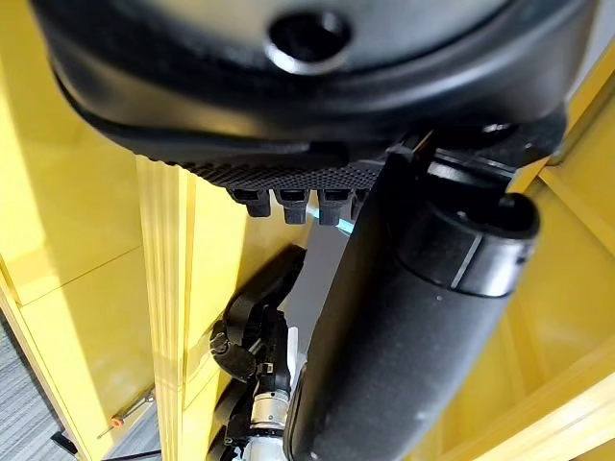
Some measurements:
What's the z-distance of the surface at column 260, row 373 from the camera?
[1] 0.411 m [2] 0.747 m [3] 1.358 m [4] 2.470 m
[1]
Is the surface at column 87, row 279 less than 0.4 m from the camera?
[1] Yes [2] No
[2]
What's the distance from my viewpoint to the surface at column 220, row 164?
[1] 0.039 m [2] 0.081 m
[2]
Is the surface at column 479, row 336 nearer to the camera than the surface at column 310, row 413, or the other way round?
[1] the surface at column 479, row 336 [2] the surface at column 310, row 413
[1]
